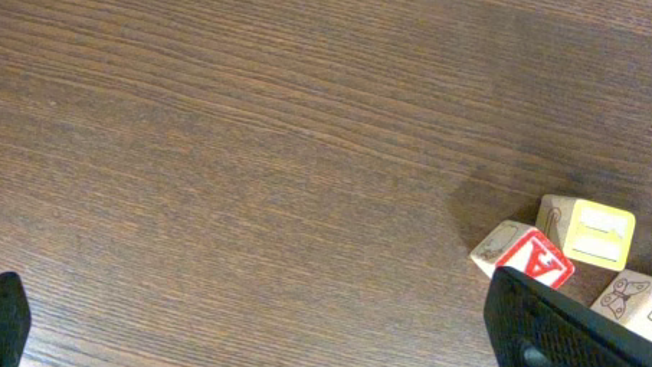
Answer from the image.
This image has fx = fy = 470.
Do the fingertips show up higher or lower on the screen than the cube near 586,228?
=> lower
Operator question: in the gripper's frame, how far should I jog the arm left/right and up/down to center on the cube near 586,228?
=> 16.4 cm to the right, 7.4 cm down
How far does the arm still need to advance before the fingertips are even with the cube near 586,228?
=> 11.7 cm
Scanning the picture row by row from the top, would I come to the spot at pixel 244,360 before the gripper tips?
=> no
